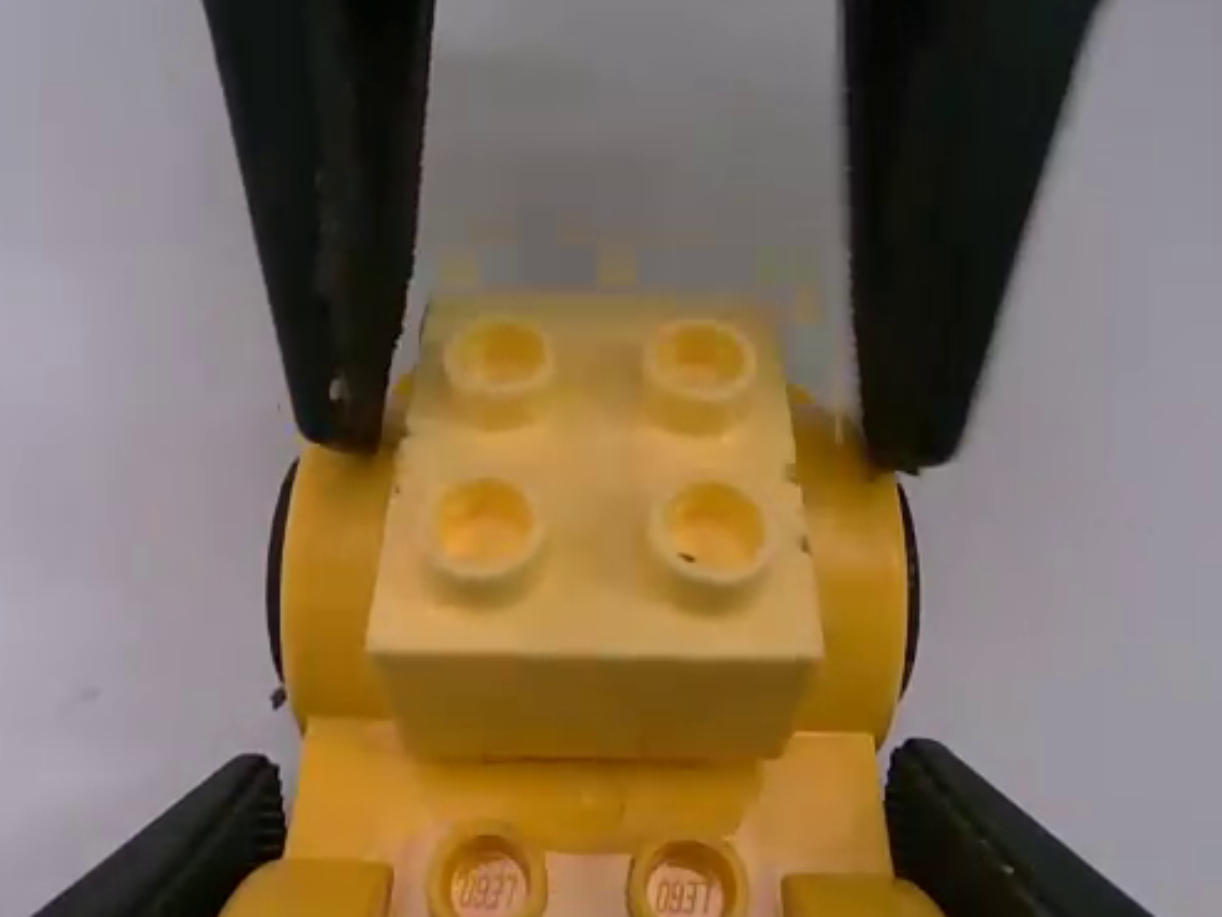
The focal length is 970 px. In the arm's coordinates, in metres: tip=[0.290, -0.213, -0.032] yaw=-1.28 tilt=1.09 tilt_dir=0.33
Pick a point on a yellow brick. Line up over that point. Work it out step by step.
Yellow brick: pixel (596, 596)
Where the gripper would land: (583, 803)
Gap right in the image ≈ 0.004 m
Gap up in the image ≈ 0.005 m
Image right, in the arm's axes = (cos(yaw), sin(yaw)) = (cos(-1.28), sin(-1.28)) = (0.287, -0.958)
Image up, in the arm's axes = (-sin(yaw), cos(yaw)) = (0.958, 0.287)
Move = gap right × image right + gap up × image up = 0.004 × (0.287, -0.958) + 0.005 × (0.958, 0.287) = (0.006, -0.002) m
Target = tip + move = (0.290, -0.213) + (0.006, -0.002) = (0.296, -0.215) m
Distance to move = √(0.006² + (-0.002)²) = 0.006 m
Already lined up (within 0.02 m)? 0.006 < 0.02, so yes
